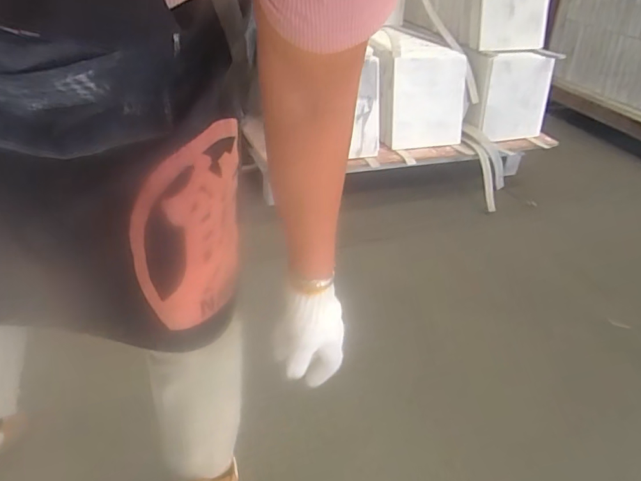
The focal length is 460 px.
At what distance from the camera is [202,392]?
62.6 centimetres

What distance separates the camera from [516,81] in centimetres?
143.0

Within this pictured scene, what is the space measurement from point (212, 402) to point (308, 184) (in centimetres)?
37.3

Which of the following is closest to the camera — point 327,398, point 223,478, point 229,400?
point 229,400

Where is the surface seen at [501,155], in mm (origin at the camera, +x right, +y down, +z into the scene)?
(587, -277, 1496)

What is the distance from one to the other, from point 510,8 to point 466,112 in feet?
1.09

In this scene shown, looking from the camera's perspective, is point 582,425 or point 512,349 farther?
point 512,349

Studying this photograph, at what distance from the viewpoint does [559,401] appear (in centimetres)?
112.4

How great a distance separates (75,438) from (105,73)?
656mm

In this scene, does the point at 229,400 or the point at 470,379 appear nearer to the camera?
the point at 229,400

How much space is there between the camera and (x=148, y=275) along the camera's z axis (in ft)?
1.65

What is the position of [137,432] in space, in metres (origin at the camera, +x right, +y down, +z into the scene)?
(-0.305, 0.320, 0.769)

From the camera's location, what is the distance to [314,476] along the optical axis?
0.88 m

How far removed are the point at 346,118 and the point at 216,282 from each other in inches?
10.00

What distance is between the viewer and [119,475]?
2.447 feet

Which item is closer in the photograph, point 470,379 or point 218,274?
point 218,274

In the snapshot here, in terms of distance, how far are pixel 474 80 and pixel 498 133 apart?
18.3cm

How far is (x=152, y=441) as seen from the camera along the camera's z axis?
761mm

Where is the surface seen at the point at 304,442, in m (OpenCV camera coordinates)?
(-0.032, 0.401, 0.916)

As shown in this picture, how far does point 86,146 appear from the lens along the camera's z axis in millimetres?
455

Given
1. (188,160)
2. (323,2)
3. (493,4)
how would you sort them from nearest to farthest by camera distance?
(323,2) → (188,160) → (493,4)

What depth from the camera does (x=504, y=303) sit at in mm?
1300

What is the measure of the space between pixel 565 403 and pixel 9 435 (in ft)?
3.83
